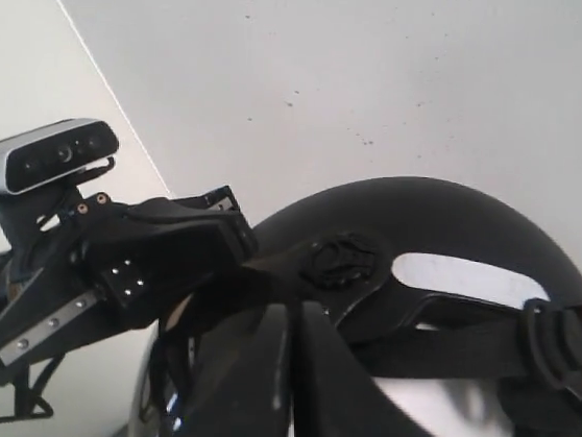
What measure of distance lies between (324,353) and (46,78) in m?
0.967

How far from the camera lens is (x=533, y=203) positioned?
2.022ft

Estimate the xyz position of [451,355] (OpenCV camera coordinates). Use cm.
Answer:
(5.8, 4.9, 18.9)

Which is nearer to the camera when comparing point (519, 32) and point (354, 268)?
point (354, 268)

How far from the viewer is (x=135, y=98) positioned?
3.157 ft

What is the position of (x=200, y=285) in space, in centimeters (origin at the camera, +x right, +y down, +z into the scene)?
(-4.2, 3.1, 24.3)

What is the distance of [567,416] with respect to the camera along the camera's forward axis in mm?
204

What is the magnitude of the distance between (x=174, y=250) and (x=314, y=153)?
1.836 feet

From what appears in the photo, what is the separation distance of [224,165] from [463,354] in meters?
0.772

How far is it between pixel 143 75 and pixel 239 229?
0.763 m

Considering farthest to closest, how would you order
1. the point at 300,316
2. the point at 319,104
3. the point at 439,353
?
the point at 319,104
the point at 439,353
the point at 300,316

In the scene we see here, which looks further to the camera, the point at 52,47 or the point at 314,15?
the point at 52,47

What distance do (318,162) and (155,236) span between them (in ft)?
1.854

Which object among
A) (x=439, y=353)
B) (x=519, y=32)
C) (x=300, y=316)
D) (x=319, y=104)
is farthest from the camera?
(x=319, y=104)

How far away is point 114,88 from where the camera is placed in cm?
98.1

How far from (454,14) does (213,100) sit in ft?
1.400

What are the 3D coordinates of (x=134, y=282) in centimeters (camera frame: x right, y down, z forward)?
(-7.4, 3.0, 24.7)

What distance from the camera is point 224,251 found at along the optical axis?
0.236 meters

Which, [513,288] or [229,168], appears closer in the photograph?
[513,288]

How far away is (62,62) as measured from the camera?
3.050 feet

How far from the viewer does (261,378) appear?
82 mm

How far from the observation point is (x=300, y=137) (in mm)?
778

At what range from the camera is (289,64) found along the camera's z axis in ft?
2.361
